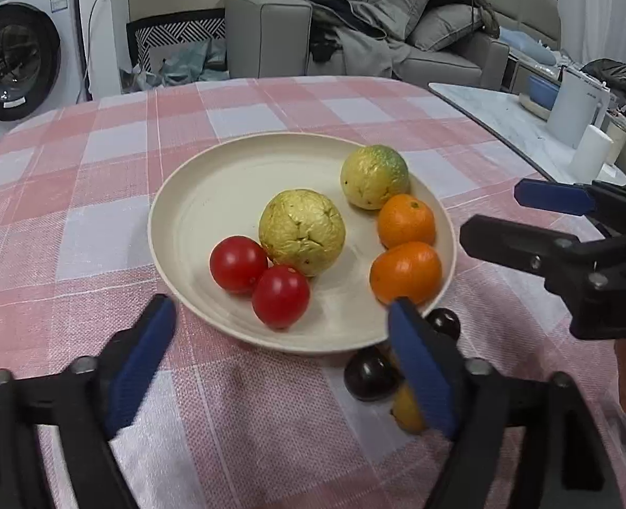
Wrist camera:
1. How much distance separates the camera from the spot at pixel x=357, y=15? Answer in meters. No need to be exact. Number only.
1.04
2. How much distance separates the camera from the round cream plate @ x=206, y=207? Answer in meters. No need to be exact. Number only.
0.22
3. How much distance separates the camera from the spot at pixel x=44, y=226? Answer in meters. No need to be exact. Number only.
0.19
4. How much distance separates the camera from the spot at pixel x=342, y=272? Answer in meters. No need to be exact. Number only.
0.20
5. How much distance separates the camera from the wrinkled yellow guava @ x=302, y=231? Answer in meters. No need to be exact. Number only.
0.16
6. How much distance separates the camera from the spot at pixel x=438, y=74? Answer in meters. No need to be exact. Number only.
1.21
